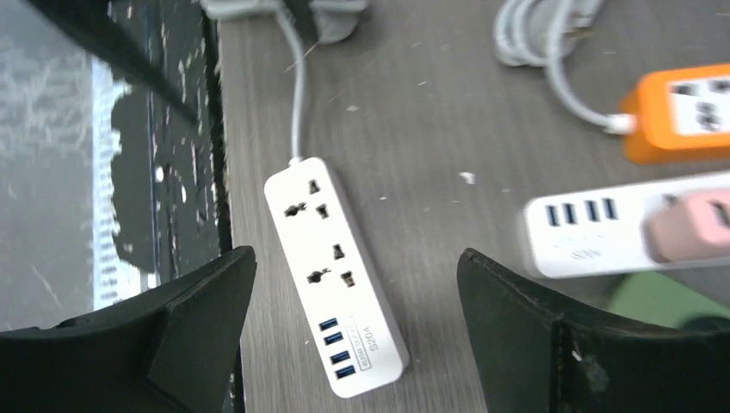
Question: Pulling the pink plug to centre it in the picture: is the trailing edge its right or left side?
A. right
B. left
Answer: A

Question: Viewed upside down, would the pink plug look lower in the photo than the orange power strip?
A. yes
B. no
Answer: B

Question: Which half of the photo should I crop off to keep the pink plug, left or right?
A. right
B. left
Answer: B

